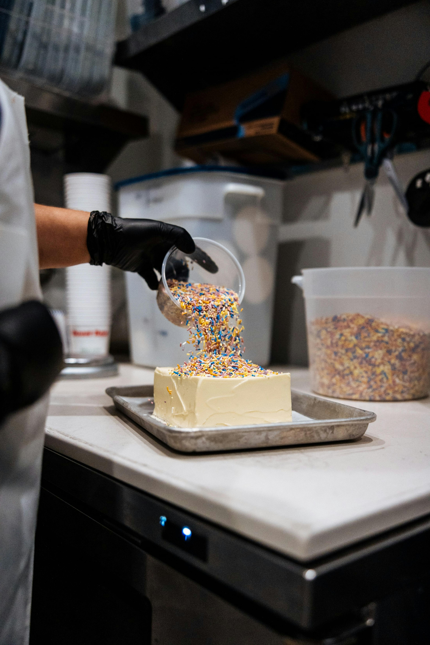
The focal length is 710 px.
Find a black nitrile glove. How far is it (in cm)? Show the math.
Pixel: (134, 244)
Edges: (86, 237), (193, 251)
Apparent size = √((193 - 86)² + (251 - 237)²) = 108 px
Real size ≈ 16.7 cm
Distance from the camera = focal length · real size / apparent size = 710 · 16.7 / 108 = 109.8 cm
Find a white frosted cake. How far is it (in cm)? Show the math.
Pixel: (222, 399)
Edges: (155, 398), (290, 400)
Apparent size = √((290 - 155)² + (400 - 398)²) = 135 px
Real size ≈ 17.7 cm
Distance from the camera = focal length · real size / apparent size = 710 · 17.7 / 135 = 93.1 cm
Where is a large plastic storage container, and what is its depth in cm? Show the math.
Pixel: (216, 220)
Edges: (182, 362), (222, 168)
Apparent size = √((222 - 182)² + (362 - 168)²) = 198 px
Real size ≈ 39.1 cm
Distance from the camera = focal length · real size / apparent size = 710 · 39.1 / 198 = 140.2 cm
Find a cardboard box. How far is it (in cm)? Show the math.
Pixel: (251, 120)
Edges: (176, 134), (331, 98)
Apparent size = √((331 - 176)² + (134 - 98)²) = 159 px
Real size ≈ 32.0 cm
Distance from the camera = focal length · real size / apparent size = 710 · 32.0 / 159 = 142.9 cm
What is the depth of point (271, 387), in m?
0.93
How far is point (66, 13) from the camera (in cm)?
142.3
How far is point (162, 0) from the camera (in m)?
1.45
